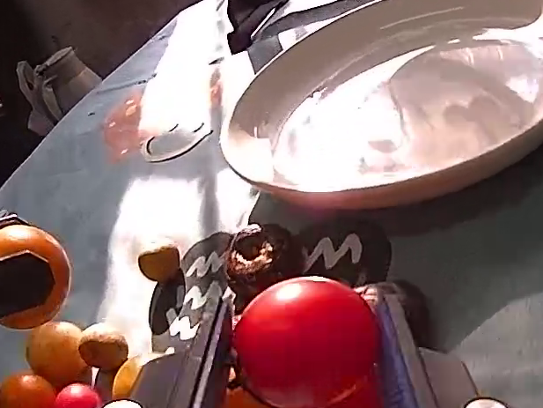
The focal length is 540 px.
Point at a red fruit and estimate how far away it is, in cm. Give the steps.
Location: (310, 343)
Opposite edges: (240, 375), (372, 311)
Size in the image = √((372 − 240)² + (375 − 311)²) = 147 px
Real size ≈ 3.2 cm
Depth = focal length × real size ÷ size in the image = 540 × 3.2 ÷ 147 = 11.8 cm
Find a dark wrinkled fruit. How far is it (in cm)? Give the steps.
Location: (257, 257)
Opposite edges: (227, 277), (295, 237)
Size in the image = √((295 − 227)² + (277 − 237)²) = 79 px
Real size ≈ 4.1 cm
Depth = focal length × real size ÷ size in the image = 540 × 4.1 ÷ 79 = 28.0 cm
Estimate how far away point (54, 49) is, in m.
1.626
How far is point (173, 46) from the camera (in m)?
0.727
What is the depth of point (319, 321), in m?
0.111
